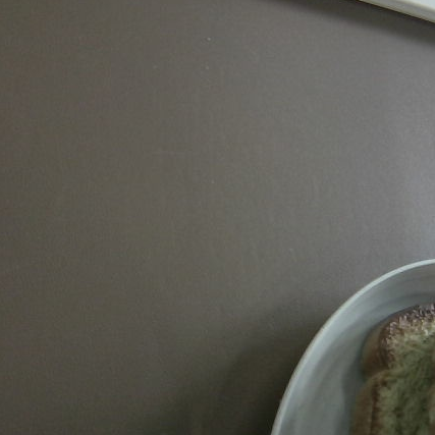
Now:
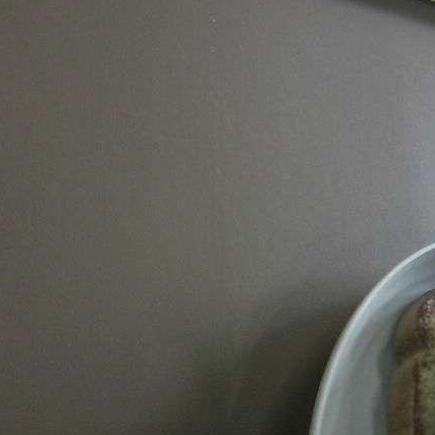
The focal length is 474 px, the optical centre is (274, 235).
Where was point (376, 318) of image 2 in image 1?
[342, 338]
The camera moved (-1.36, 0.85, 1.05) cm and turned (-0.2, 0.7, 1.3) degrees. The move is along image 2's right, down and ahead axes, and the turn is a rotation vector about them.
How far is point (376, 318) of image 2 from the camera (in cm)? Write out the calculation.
Match in image 1: (342, 338)
Lens distortion: small
Corrected for the turn = (342, 338) rotated by (0.2, -0.7, -1.3) degrees = (338, 335)
Shift in x = 338 - 376 = -38 px
Pixels from centre = 338 - 274 = 64 px
Depth = (focal length × move right - pixels from centre × move ahead) / shift = (474 × (-1.36) - 64 × 1.05) / (-38) = (-644.64 - 67.2) / (-38) = -711.84 / (-38) = 18.7 cm
